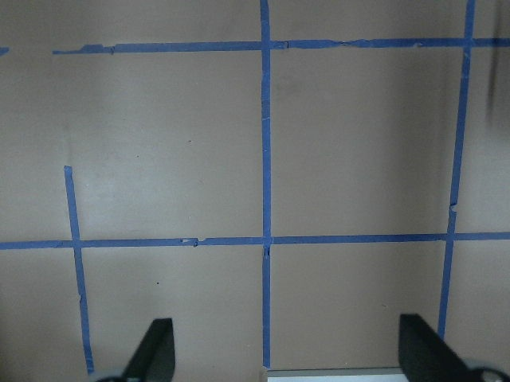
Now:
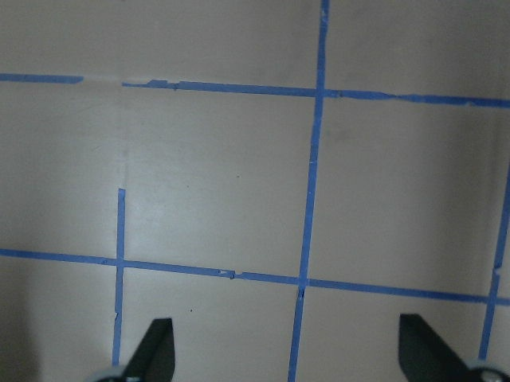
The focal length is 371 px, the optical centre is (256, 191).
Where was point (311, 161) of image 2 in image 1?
[264, 118]
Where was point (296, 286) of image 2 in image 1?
[261, 246]
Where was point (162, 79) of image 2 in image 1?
[96, 44]
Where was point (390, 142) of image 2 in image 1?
[341, 91]
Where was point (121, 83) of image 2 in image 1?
[51, 52]
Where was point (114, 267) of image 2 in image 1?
[71, 249]
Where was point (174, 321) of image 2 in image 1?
[141, 296]
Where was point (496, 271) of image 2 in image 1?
[453, 208]
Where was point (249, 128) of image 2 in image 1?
[195, 89]
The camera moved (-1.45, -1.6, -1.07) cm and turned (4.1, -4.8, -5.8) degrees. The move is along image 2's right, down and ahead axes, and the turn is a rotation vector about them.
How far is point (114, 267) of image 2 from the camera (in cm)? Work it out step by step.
Same point in image 1: (71, 249)
Lens distortion: small
With the camera's turn undone = (71, 249) rotated by (-4.1, 4.8, 5.8) degrees = (100, 257)
Disparity in x = 100 - 114 = -14 px
Pixels from centre = 100 - 256 = -156 px
Depth = (focal length * move right - pixels from centre * move ahead) / disparity = (371 * (-1.45) - (-156) * (-1.07)) / (-14) = (-537.95 - 166.92) / (-14) = -704.87 / (-14) = 50.3 cm
